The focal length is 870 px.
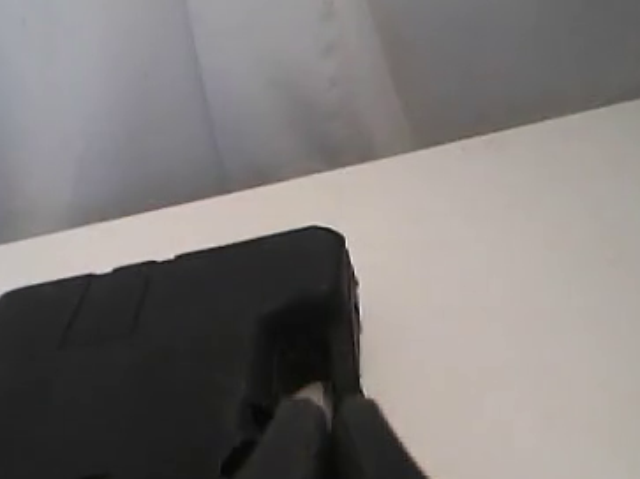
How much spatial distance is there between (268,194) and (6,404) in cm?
31.6

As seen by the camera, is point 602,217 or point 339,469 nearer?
point 339,469

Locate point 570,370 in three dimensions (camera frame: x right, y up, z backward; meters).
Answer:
(0.123, -0.065, -0.428)

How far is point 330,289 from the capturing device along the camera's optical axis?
1.485 ft

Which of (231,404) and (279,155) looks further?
(279,155)

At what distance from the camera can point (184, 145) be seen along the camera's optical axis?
2.713 ft

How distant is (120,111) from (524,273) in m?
0.452

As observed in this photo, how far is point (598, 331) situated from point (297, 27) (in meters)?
0.439

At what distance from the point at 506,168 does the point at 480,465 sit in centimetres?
29.8

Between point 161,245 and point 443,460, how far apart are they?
32.8cm

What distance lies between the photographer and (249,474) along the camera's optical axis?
0.305ft

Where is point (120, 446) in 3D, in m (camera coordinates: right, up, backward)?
(-0.085, -0.088, -0.368)

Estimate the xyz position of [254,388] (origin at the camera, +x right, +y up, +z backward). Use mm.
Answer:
(-30, -68, -395)

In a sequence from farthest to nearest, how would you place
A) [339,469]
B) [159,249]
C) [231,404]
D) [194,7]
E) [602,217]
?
1. [194,7]
2. [159,249]
3. [602,217]
4. [231,404]
5. [339,469]

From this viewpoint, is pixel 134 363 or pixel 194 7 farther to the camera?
pixel 194 7

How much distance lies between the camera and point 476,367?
44.6 cm

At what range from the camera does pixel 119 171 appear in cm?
83.6

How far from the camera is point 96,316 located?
476 mm

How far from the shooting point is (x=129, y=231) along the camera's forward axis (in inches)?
27.09

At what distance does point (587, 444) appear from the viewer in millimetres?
383

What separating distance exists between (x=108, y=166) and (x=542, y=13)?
42.7 cm

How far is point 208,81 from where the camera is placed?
0.802m

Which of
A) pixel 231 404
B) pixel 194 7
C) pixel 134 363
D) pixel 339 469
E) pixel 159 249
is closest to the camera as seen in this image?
pixel 339 469
